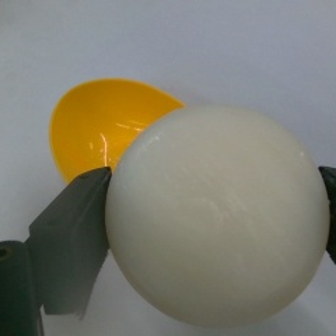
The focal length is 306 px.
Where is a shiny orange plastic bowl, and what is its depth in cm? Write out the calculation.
Position in the image: (104, 123)
Endpoints: (55, 161), (142, 83)
Apparent span = √((142 − 55)² + (161 − 83)²) = 117 px
Physical span ≈ 6.8 cm
Distance = focal length × physical span / apparent span = 306 × 6.8 / 117 = 17.8 cm
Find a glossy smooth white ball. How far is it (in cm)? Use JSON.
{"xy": [216, 213], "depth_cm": 7.5}
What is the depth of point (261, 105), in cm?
22.7
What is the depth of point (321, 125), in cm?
21.5
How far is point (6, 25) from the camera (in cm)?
30.2
